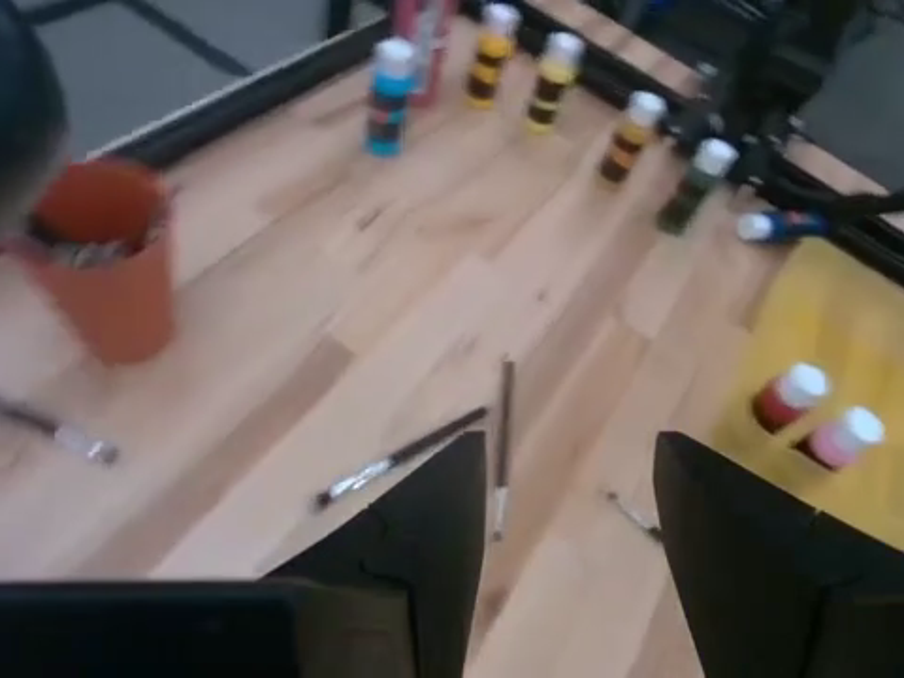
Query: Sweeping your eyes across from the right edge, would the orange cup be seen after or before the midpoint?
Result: after
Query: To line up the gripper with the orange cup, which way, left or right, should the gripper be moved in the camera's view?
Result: left
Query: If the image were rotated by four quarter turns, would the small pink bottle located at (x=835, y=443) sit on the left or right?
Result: right
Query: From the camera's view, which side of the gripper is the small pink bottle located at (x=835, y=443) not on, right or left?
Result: left
